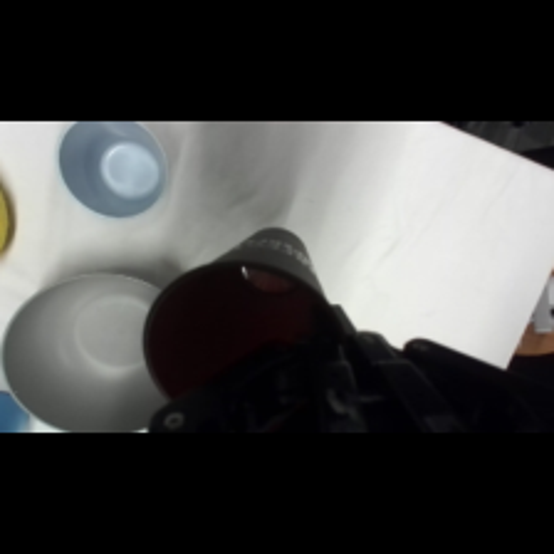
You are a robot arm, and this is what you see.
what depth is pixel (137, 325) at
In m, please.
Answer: About 0.34m.
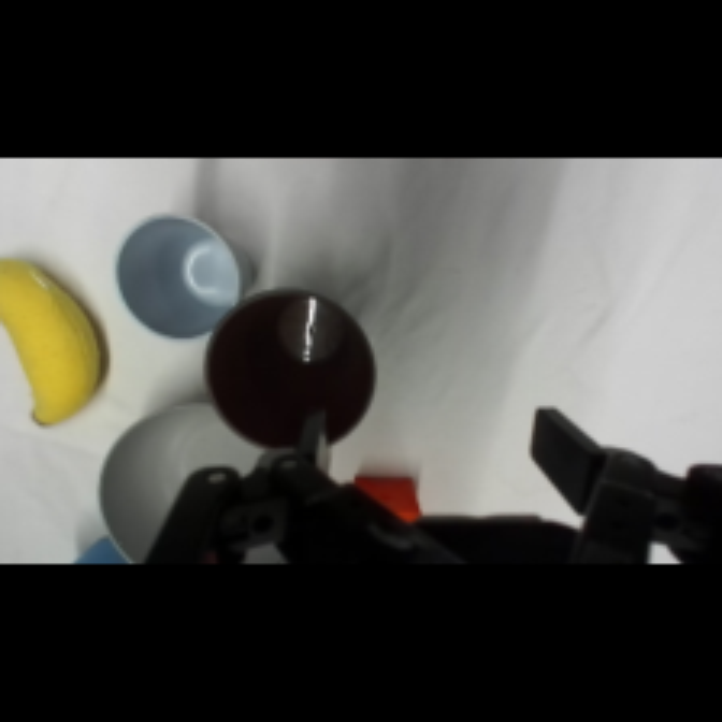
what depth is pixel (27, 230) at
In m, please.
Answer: About 0.31m.
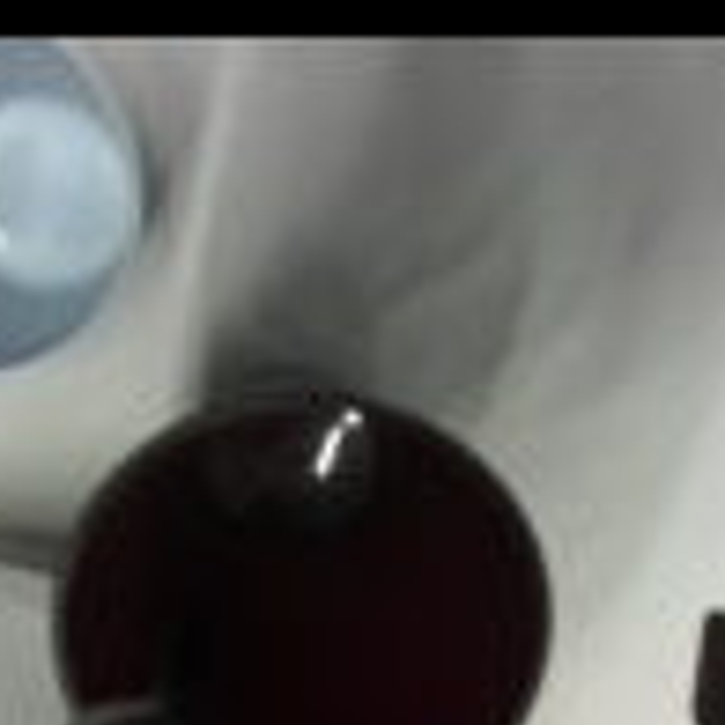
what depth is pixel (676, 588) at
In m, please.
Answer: About 0.30m.
